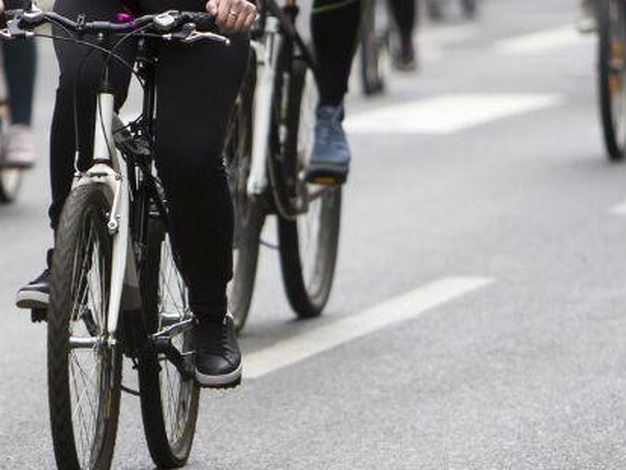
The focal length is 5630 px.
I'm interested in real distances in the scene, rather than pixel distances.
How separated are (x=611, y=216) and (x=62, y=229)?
10474mm

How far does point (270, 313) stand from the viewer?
17.2m

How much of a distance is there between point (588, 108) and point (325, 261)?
1369cm

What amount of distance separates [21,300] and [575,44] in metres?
29.2

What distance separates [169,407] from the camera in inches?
490

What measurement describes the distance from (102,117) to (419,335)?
4.80m

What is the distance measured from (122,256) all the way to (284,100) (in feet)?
14.3

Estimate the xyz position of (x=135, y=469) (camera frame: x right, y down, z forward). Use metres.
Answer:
(-0.40, 0.52, 12.58)

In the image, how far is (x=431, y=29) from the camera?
1763 inches

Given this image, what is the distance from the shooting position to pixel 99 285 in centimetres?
1161

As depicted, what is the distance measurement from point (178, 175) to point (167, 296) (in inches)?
19.6

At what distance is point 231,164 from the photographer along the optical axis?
15156 mm

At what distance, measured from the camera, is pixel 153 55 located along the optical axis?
12022mm

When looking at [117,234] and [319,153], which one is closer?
[117,234]

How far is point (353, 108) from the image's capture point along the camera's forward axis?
30784 mm

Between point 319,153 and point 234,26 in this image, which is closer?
point 234,26

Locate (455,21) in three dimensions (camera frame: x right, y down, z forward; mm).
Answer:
(1180, -1764, 46667)

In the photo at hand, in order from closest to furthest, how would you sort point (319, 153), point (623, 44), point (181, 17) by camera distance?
point (181, 17), point (319, 153), point (623, 44)

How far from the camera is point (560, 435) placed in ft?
43.8

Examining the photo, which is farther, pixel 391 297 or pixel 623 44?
pixel 623 44

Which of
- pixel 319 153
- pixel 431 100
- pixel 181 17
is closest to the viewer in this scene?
pixel 181 17

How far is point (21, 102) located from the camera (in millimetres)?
22245

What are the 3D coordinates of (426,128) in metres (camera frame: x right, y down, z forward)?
(0.58, -0.54, 28.65)
